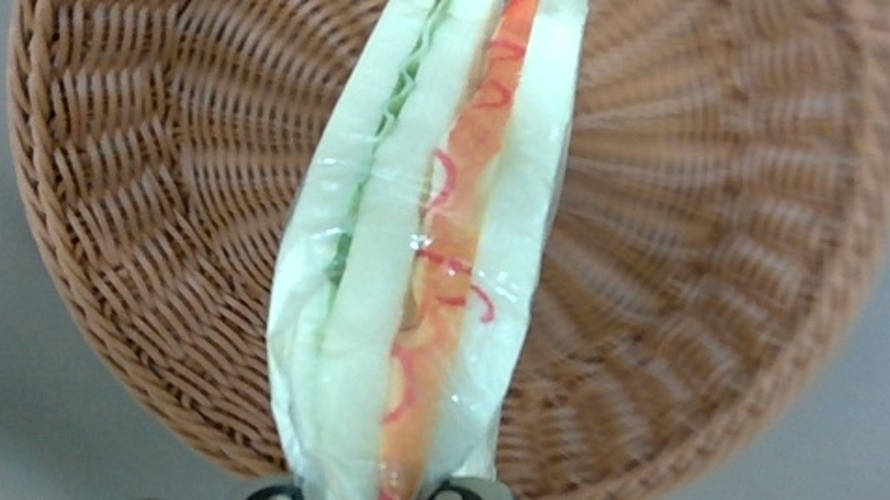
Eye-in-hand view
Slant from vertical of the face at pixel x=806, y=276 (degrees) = 26
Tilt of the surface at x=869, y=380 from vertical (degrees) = 90
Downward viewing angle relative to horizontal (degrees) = 69
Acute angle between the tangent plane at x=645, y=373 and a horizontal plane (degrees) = 57
